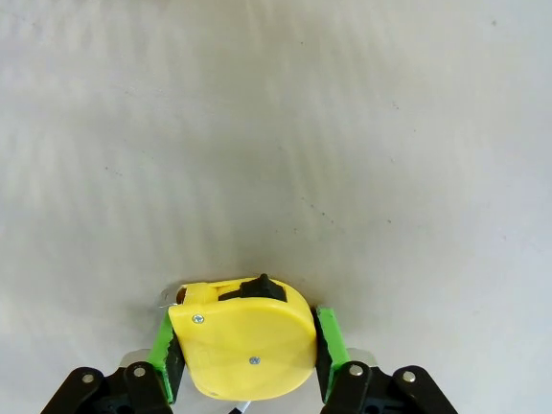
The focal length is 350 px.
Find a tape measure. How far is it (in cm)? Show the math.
Position in the image: (238, 347)
Endpoints: (180, 347), (315, 330)
Size in pixels = √((315 - 180)² + (347 - 330)²) = 136 px
Physical size ≈ 5.0 cm
Depth = focal length · physical size / size in pixels = 350 · 5.0 / 136 = 12.9 cm
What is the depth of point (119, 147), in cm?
12.3
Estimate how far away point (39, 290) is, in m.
0.147
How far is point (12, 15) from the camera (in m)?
0.100
